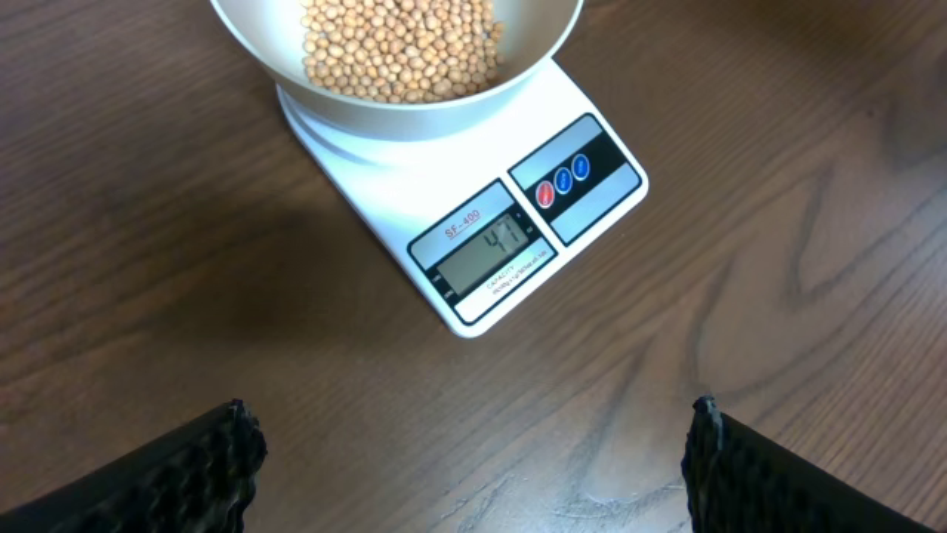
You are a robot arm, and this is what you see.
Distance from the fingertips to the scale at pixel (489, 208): 0.187 m.
